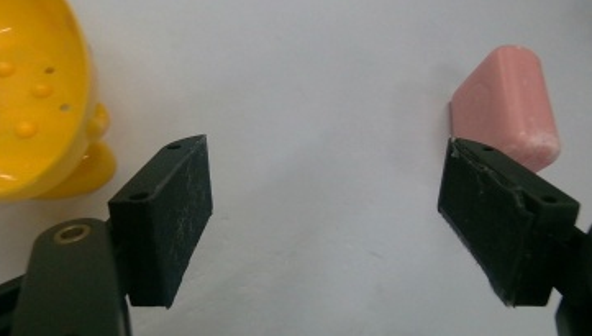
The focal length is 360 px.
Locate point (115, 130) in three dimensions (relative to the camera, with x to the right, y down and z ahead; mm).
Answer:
(-93, -20, 185)

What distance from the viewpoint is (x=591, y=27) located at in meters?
0.332

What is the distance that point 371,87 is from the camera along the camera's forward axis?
0.781 ft

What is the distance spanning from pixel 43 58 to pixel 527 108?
23.4 cm

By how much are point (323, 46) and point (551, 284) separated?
20.8cm

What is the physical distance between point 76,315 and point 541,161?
19.2cm

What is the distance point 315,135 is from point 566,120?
0.653 ft

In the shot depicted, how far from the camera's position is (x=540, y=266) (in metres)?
0.073

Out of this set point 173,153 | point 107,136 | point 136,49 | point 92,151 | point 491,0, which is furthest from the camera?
point 491,0

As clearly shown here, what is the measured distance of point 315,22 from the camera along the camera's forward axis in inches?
10.20

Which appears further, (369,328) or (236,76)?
(236,76)

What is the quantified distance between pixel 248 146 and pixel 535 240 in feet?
0.486

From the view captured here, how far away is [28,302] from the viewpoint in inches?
2.22

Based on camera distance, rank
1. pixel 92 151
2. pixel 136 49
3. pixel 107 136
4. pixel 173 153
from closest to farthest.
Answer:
pixel 173 153, pixel 92 151, pixel 107 136, pixel 136 49

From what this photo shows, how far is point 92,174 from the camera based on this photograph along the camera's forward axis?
16.1 cm

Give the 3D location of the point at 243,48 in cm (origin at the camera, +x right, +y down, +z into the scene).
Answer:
(-3.4, -7.8, 23.2)

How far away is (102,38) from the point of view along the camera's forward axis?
212mm

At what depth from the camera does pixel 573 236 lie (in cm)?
7.1

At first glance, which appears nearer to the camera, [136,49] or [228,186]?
[228,186]

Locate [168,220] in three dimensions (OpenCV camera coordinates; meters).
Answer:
(-0.029, 0.012, 0.081)

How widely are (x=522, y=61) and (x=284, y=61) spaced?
0.460 ft

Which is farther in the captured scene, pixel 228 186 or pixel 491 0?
pixel 491 0

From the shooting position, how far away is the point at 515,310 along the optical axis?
18.0 centimetres
